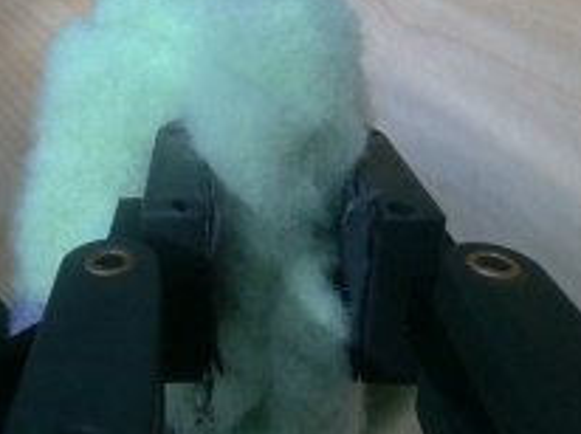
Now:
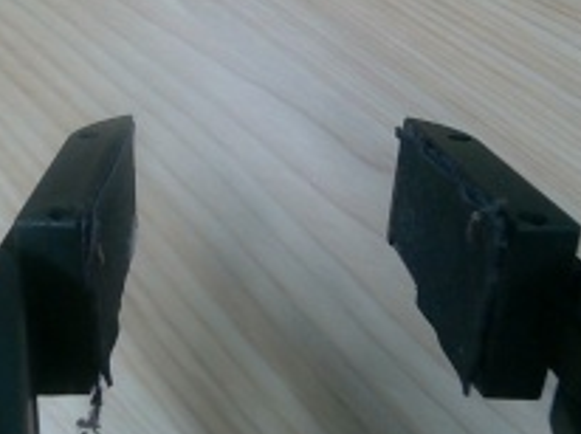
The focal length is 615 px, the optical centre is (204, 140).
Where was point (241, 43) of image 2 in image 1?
hidden
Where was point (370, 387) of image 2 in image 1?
out of view
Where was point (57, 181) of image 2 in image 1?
on the gripper
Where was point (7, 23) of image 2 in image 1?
hidden
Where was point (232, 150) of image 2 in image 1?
hidden
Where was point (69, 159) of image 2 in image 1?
on the gripper
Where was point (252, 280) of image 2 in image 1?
out of view
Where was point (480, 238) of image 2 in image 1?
on the gripper
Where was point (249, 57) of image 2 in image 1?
hidden
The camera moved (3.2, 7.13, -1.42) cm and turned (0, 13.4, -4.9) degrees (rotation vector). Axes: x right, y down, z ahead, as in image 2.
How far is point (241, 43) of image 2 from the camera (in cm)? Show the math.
Same point in image 1: hidden, so can't triangulate
Estimated depth: about 18.8 cm
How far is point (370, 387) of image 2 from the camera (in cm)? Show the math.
Same point in image 1: out of view, so can't triangulate
Estimated depth: about 14.0 cm
